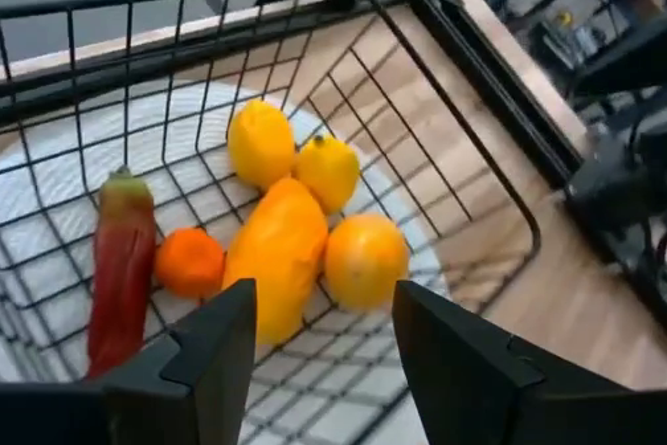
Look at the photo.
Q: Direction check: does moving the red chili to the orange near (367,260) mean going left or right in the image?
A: right
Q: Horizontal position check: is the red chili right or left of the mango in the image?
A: left
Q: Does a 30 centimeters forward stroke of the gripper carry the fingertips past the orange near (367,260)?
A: Yes
